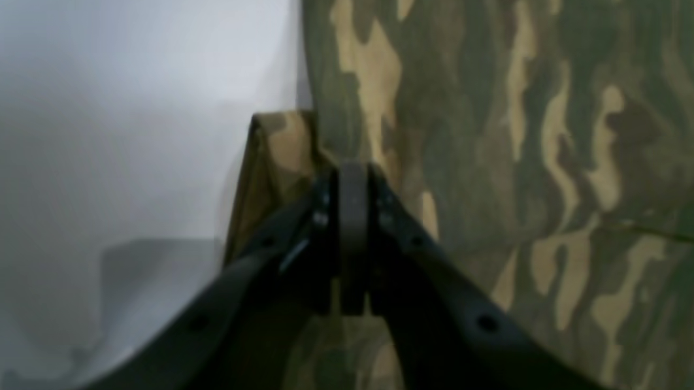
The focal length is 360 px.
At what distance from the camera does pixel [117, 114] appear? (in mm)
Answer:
143
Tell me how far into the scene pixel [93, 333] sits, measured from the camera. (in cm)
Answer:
14.6
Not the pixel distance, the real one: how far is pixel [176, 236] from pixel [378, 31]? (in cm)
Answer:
11.6
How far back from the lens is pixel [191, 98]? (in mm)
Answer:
143
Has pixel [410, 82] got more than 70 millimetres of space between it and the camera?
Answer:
Yes.
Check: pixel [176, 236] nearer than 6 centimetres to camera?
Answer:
No.
